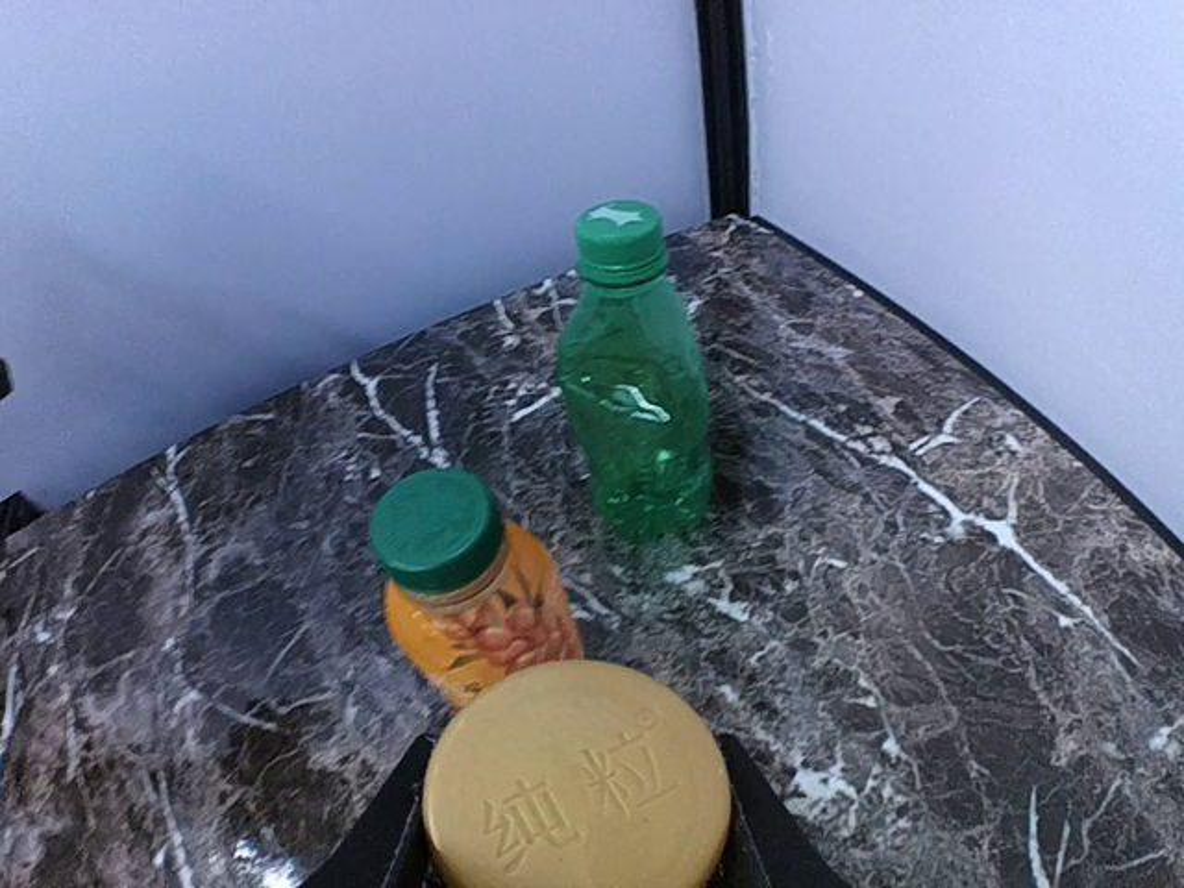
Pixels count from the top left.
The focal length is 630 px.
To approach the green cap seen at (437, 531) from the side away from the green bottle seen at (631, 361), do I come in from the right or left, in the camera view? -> left
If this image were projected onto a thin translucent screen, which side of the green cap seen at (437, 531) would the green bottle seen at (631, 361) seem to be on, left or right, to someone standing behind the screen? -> left
